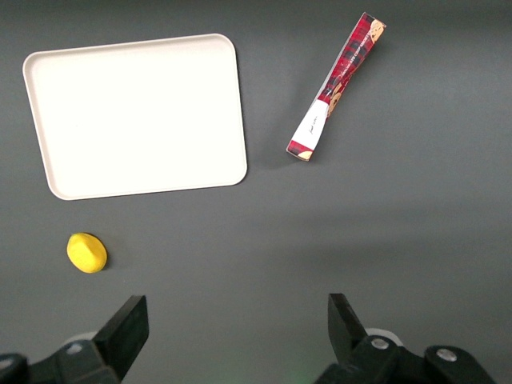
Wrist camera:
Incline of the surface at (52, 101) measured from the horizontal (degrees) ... 1
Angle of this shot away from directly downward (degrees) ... 10
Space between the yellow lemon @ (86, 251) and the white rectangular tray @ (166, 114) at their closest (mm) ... 64
